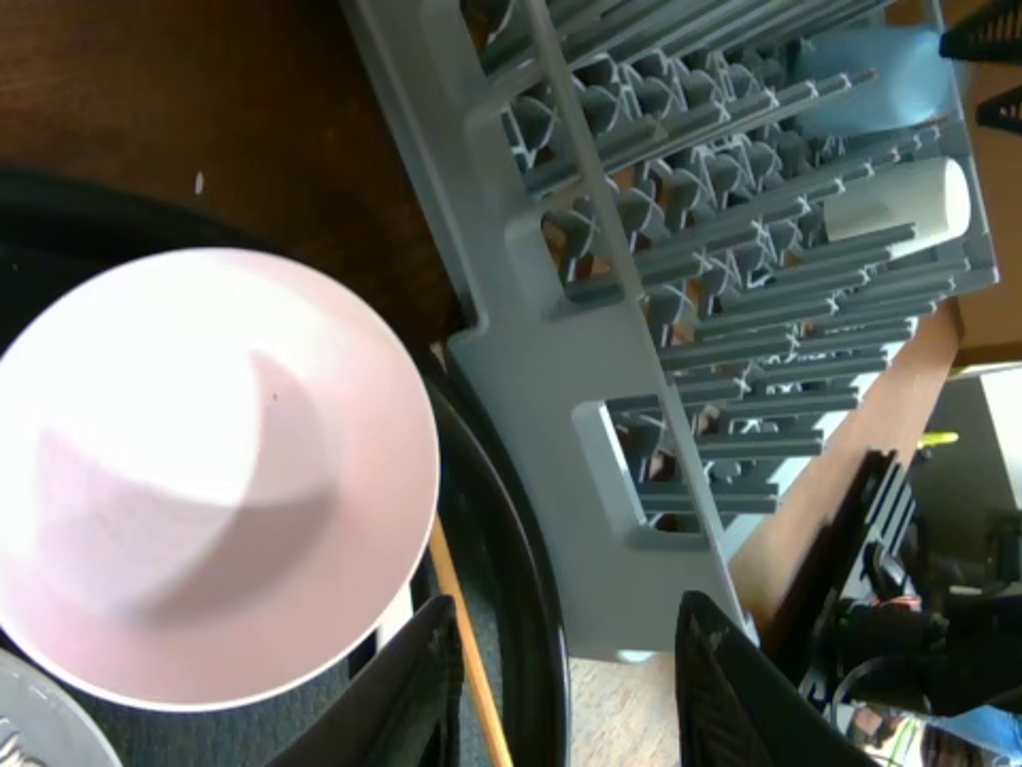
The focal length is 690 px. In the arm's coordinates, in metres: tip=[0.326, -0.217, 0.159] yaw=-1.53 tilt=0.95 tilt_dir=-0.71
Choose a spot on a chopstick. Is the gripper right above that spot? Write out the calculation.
Chopstick: at (448, 576)
Where the gripper would land: (203, 558)
Error right in the picture ≈ 0.087 m
Error up in the picture ≈ -0.010 m
Picture right, in the arm's axes = (cos(yaw), sin(yaw)) = (cos(-1.53), sin(-1.53)) = (0.041, -0.999)
Picture up, in the arm's axes = (-sin(yaw), cos(yaw)) = (0.999, 0.041)
Move = error right × picture right + error up × picture up = 0.087 × (0.041, -0.999) + (-0.010) × (0.999, 0.041) = (-0.006, -0.087) m
New position = tip + move = (0.326, -0.217) + (-0.006, -0.087) = (0.320, -0.304) m
Length of the move = √((-0.006)² + (-0.087)²) = 0.087 m
Lined up (within 0.02 m)? 0.087 ≥ 0.02, so no
